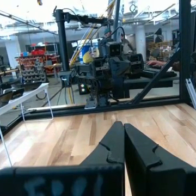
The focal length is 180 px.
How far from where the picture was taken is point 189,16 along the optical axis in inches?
24.21

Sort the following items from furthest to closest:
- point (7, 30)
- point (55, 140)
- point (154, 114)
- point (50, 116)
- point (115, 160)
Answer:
1. point (7, 30)
2. point (50, 116)
3. point (154, 114)
4. point (55, 140)
5. point (115, 160)

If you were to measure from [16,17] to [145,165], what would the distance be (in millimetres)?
4656

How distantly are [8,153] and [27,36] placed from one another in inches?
166.89

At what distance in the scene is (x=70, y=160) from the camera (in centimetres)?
37.0

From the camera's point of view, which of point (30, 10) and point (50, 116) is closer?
point (50, 116)

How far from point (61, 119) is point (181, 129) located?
1.200 feet

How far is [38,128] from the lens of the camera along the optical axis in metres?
0.554

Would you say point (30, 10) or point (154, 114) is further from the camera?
point (30, 10)

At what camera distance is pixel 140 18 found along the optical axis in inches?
144.82

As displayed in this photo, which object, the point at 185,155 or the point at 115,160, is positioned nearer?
the point at 115,160

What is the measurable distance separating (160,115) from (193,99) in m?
0.153

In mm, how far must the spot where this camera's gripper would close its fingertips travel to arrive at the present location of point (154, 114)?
449

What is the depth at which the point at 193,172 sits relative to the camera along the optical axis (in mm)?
35

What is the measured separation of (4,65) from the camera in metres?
4.228

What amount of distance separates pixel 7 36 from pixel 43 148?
4408 mm

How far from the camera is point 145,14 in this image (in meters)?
3.662

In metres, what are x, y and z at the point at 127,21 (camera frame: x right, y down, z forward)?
(0.632, -1.621, 3.706)

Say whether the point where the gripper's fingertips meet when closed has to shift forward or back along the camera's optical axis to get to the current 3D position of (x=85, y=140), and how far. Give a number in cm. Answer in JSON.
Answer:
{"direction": "forward", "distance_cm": 34.3}

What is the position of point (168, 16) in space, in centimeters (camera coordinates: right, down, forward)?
(149.4, -173.6, 363.6)

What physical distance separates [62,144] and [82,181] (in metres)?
0.433

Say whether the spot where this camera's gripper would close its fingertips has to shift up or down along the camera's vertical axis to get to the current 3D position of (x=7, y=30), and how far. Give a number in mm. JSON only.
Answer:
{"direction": "up", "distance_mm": 1540}

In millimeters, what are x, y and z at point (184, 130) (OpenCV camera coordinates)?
(216, 81, 423)

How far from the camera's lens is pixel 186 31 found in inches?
24.75

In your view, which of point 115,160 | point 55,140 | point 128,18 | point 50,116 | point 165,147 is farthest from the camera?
point 128,18

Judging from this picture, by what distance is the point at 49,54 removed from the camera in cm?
386.5

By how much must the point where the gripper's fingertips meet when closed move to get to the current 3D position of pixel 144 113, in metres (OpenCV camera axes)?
(0.129, 0.029, 0.434)
